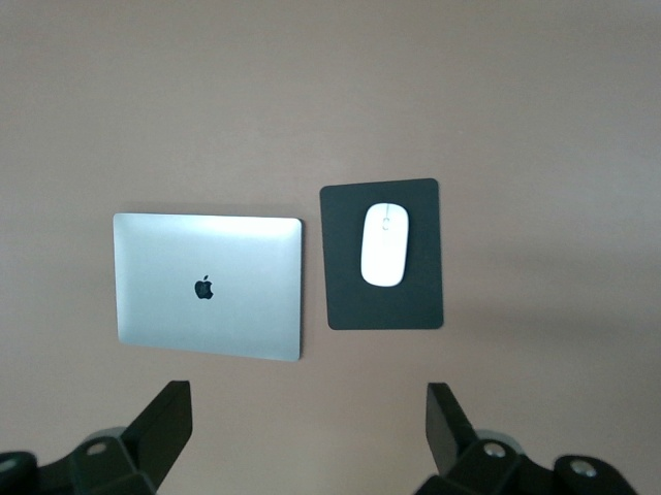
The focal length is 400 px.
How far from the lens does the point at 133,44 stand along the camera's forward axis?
1.941 ft

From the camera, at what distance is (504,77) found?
1.670ft

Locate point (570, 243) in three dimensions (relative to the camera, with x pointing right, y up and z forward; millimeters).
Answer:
(308, 11, 517)

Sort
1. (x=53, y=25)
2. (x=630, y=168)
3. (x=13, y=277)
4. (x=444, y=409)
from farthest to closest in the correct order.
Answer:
(x=13, y=277) > (x=53, y=25) > (x=630, y=168) > (x=444, y=409)

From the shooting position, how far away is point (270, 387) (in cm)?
61.3

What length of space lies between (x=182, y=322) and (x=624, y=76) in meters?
0.687

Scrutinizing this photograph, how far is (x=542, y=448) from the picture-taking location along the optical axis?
1.808 feet

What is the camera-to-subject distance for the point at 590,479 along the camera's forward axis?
3.61 inches

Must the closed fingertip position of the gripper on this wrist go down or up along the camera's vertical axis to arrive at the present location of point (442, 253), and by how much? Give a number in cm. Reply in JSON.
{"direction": "up", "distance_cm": 6.1}

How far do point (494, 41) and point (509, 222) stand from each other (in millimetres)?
232

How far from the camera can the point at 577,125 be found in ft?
1.641

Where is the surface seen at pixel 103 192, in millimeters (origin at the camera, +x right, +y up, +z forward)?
(-362, 94, 626)

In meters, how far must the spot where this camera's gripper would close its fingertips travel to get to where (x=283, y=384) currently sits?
0.470

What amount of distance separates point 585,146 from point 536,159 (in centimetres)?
5.9

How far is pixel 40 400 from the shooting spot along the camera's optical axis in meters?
0.692

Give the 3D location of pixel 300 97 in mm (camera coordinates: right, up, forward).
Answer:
(-47, 216, 557)

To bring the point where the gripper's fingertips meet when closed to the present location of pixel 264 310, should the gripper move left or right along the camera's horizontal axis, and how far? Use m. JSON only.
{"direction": "left", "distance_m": 0.091}

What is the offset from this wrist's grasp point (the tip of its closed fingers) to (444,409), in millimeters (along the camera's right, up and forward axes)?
(46, 12, -37)

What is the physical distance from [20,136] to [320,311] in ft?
1.847

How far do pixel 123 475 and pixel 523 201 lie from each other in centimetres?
53.6

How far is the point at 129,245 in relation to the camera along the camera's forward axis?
62.2 centimetres

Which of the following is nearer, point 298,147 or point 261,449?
point 298,147

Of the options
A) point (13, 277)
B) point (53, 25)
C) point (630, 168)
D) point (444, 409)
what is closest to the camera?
point (444, 409)

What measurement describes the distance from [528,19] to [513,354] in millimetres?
435

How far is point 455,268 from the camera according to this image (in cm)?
54.6

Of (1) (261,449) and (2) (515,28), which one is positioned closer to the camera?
(2) (515,28)

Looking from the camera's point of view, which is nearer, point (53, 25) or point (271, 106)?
point (271, 106)
